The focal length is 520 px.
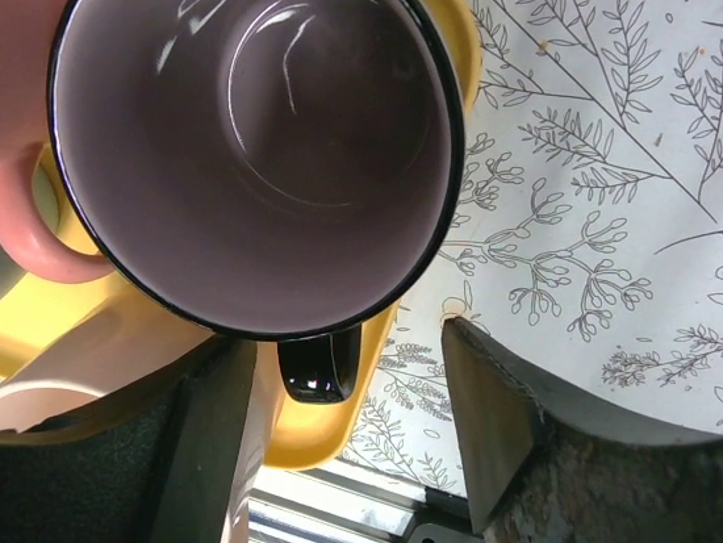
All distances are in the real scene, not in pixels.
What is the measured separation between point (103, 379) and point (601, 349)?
18.4 cm

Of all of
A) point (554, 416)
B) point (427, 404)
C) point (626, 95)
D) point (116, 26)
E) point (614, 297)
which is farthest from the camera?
point (427, 404)

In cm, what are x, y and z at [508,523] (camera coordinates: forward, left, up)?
(9.0, -2.5, -4.4)

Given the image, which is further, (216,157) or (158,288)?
(216,157)

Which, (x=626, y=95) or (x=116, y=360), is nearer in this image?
(x=116, y=360)

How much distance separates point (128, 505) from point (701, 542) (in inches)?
2.51

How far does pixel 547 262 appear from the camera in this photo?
199 millimetres

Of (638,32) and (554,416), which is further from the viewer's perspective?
(638,32)

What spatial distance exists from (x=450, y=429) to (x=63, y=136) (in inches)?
7.84

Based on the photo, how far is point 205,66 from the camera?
5.60 inches

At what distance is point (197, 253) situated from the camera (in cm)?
13.1

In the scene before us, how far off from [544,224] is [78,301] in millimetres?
207

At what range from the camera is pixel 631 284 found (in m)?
0.198

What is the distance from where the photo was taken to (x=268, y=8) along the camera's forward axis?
14.3 cm

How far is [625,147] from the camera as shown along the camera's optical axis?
178mm

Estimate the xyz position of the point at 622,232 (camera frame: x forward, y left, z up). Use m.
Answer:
(0.190, -0.096, 0.015)

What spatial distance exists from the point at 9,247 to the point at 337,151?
0.094 metres

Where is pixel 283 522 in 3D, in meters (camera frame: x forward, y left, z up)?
(0.284, 0.043, -0.139)

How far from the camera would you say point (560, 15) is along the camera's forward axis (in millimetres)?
163

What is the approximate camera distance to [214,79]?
5.79 inches

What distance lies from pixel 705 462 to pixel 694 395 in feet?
0.679

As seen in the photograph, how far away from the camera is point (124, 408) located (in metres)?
0.082

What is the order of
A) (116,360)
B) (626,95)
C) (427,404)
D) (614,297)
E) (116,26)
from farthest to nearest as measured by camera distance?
(427,404) → (614,297) → (626,95) → (116,360) → (116,26)
